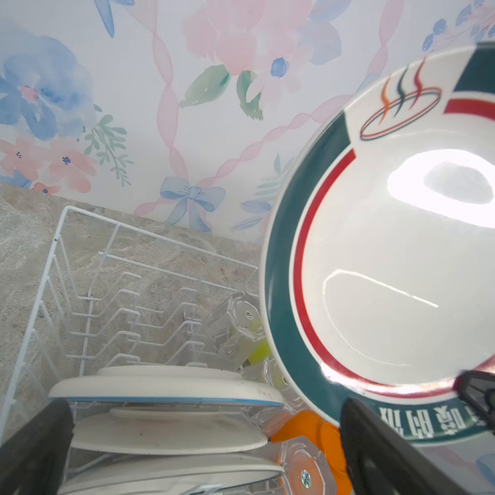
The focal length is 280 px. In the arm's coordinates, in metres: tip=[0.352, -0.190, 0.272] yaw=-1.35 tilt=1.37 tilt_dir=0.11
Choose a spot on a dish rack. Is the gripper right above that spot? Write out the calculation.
Dish rack: pixel (131, 287)
Going straight down, the gripper lands: below the picture
Offset right in the picture: about 0.008 m
Offset up in the picture: about 0.269 m
Picture right, in the arm's axes = (cos(yaw), sin(yaw)) = (cos(-1.35), sin(-1.35)) = (0.219, -0.976)
Picture up, in the arm's axes = (-sin(yaw), cos(yaw)) = (0.976, 0.219)
Move = offset right * picture right + offset up * picture up = 0.008 * (0.219, -0.976) + 0.269 * (0.976, 0.219) = (0.264, 0.051) m
New position = tip + move = (0.352, -0.190) + (0.264, 0.051) = (0.616, -0.139) m
Length of the move = sqrt(0.264^2 + 0.051^2) = 0.269 m
Lined up (within 0.02 m)? 0.269 >= 0.02, so no
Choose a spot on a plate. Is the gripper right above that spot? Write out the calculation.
Plate: pixel (434, 269)
Going straight down, the gripper lands: below the picture
Offset right in the picture: about 0.125 m
Offset up in the picture: about 0.079 m
Picture right, in the arm's axes = (cos(yaw), sin(yaw)) = (cos(-1.35), sin(-1.35)) = (0.219, -0.976)
Picture up, in the arm's axes = (-sin(yaw), cos(yaw)) = (0.976, 0.219)
Move = offset right * picture right + offset up * picture up = 0.125 * (0.219, -0.976) + 0.079 * (0.976, 0.219) = (0.104, -0.105) m
New position = tip + move = (0.352, -0.190) + (0.104, -0.105) = (0.456, -0.295) m
Length of the move = sqrt(0.104^2 + (-0.105)^2) = 0.148 m
Lined up (within 0.02 m)? 0.148 >= 0.02, so no
